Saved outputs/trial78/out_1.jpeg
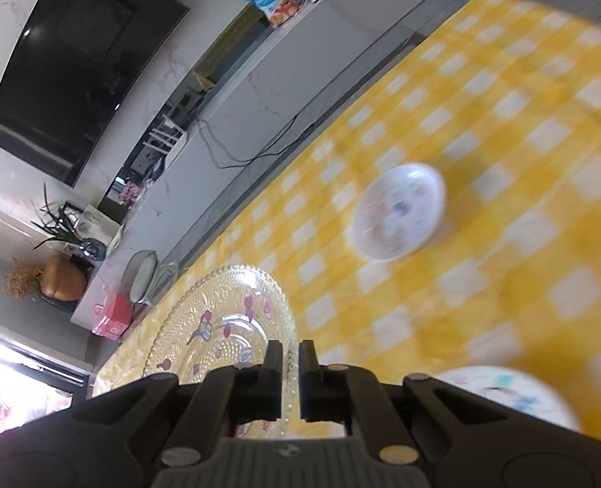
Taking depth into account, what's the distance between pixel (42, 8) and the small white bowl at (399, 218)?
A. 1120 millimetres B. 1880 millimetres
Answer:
B
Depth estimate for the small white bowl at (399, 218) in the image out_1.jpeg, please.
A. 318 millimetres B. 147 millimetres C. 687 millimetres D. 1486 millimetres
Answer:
A
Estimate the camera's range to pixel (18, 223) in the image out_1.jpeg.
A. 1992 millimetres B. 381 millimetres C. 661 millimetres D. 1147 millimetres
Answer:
A
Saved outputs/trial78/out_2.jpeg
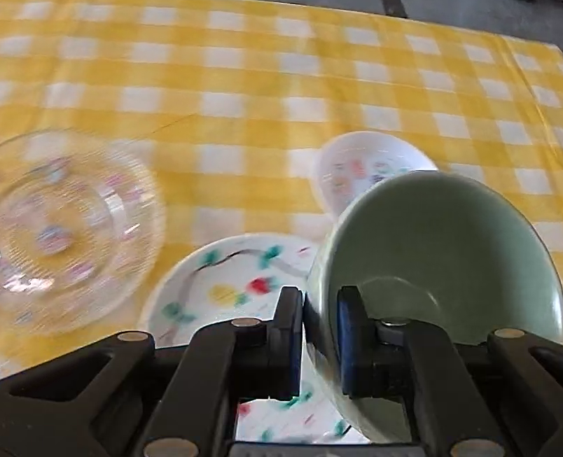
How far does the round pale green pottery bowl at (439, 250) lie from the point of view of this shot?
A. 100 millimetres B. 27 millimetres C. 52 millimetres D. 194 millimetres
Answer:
D
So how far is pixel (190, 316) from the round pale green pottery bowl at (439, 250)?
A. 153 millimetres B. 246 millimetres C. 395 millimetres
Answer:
A
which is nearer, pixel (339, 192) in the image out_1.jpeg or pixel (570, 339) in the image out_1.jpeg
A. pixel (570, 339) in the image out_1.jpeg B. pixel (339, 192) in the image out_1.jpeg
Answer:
A
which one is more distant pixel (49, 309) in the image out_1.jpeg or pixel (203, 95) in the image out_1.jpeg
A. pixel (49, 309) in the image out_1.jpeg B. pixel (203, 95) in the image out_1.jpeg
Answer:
A
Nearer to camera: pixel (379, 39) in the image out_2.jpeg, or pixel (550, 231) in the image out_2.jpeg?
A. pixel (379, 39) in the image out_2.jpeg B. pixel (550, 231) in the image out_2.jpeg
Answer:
B
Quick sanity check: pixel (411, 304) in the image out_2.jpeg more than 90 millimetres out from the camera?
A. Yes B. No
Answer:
A
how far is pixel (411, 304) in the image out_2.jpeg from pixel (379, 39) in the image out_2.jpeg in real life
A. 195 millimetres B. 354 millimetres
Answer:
B
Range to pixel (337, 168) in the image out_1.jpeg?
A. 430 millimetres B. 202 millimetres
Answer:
A
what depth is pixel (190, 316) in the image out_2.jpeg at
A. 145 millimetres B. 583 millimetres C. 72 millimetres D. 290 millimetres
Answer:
D
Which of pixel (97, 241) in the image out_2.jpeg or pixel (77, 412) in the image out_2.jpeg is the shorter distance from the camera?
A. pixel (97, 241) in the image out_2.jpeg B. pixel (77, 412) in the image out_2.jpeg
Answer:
B
